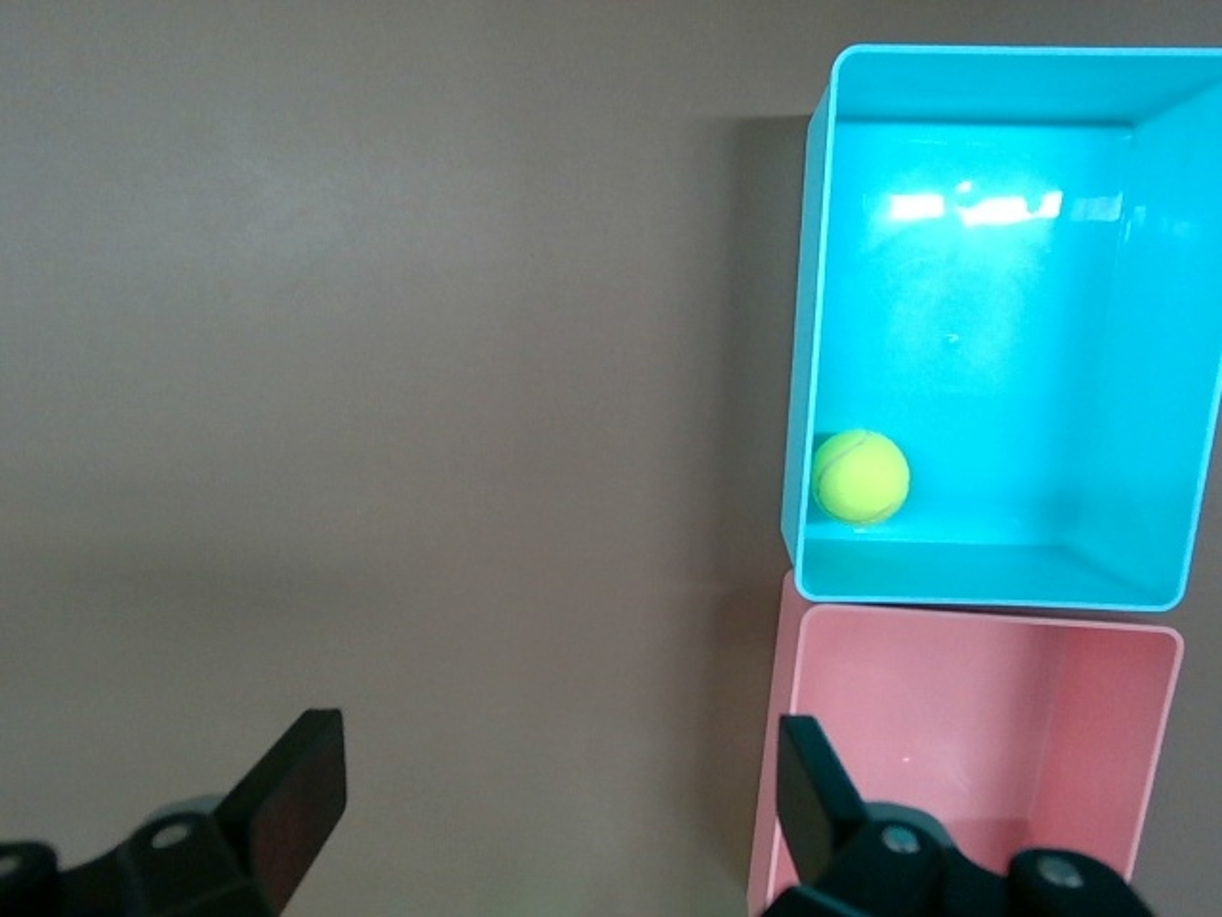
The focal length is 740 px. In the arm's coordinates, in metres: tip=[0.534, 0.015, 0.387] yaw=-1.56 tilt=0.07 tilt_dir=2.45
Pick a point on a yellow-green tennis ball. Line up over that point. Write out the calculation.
Yellow-green tennis ball: at (860, 472)
Going straight down, the gripper lands at: (618, 455)
Gap right in the image ~ 0.160 m
Gap up in the image ~ -0.003 m
Image right, in the arm's axes = (cos(yaw), sin(yaw)) = (cos(-1.56), sin(-1.56)) = (0.011, -1.000)
Image up, in the arm's axes = (-sin(yaw), cos(yaw)) = (1.000, 0.011)
Move = gap right * image right + gap up * image up = 0.160 * (0.011, -1.000) + (-0.003) * (1.000, 0.011) = (-0.001, -0.160) m
Goal = tip + move = (0.534, 0.015) + (-0.001, -0.160) = (0.533, -0.145) m
Length of the move = sqrt((-0.001)**2 + (-0.160)**2) = 0.160 m
Lined up already (within 0.02 m)? 0.160 >= 0.02, so no
